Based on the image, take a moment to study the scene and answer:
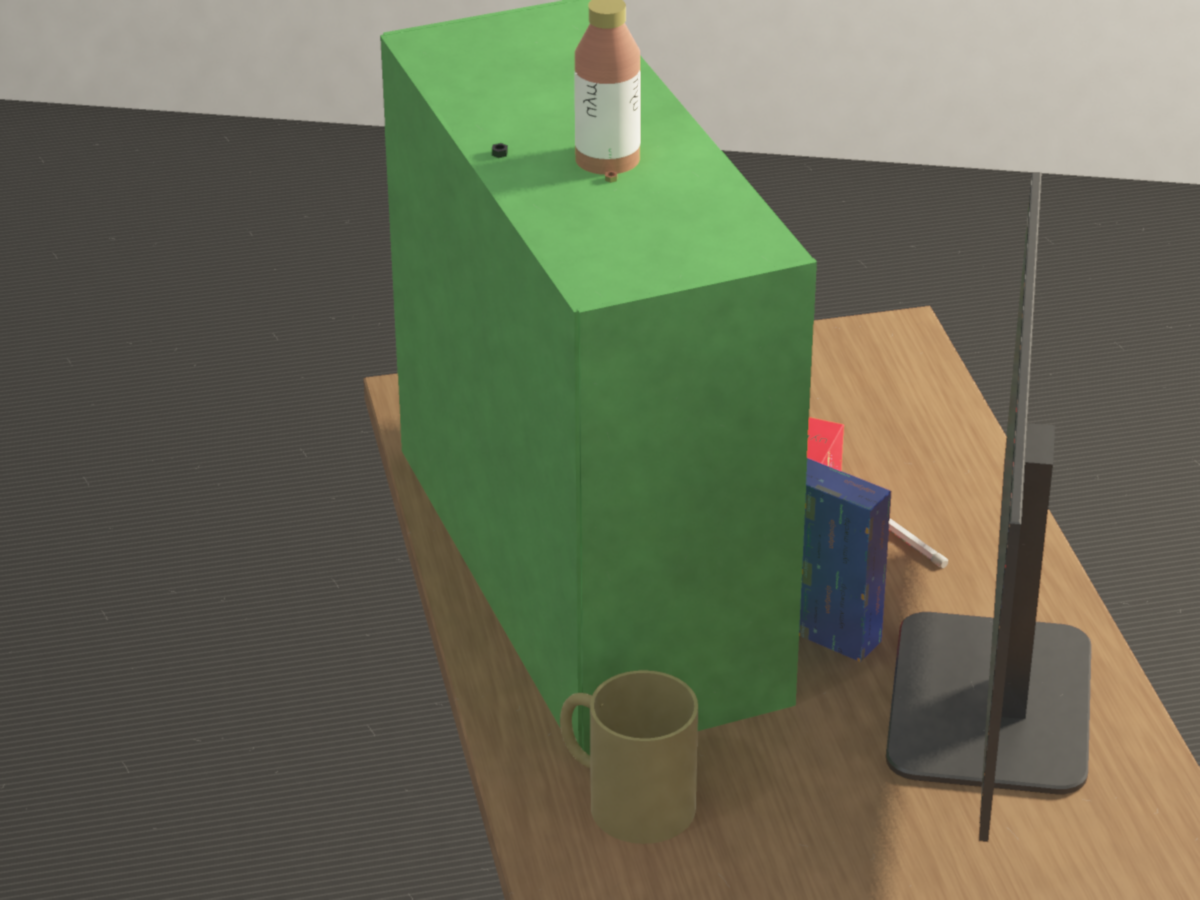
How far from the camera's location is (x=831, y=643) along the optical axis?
2594 mm

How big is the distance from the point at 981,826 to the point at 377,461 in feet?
7.17

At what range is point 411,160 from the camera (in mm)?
2574

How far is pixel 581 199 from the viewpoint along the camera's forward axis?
235.2 centimetres

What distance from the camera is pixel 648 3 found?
4.97 meters

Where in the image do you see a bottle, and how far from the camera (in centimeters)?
(607,92), 234.0 centimeters

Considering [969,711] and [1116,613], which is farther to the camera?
[1116,613]

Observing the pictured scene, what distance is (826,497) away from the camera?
2.51 meters

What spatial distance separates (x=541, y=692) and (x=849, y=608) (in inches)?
11.00

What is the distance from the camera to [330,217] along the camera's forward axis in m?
4.93

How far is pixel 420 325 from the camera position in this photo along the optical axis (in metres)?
2.67

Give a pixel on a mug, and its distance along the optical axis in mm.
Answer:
[639,754], 2341 mm

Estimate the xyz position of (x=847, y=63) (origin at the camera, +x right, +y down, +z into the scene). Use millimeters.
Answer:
(422, -658, 4978)

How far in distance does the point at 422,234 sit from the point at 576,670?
17.03 inches

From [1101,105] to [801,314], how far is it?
2787 mm

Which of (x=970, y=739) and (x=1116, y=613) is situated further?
(x=1116, y=613)

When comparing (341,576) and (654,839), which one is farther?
(341,576)

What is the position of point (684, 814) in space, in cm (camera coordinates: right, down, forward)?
(6.9, 29.9, 239.9)

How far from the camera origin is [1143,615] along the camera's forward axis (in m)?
4.06
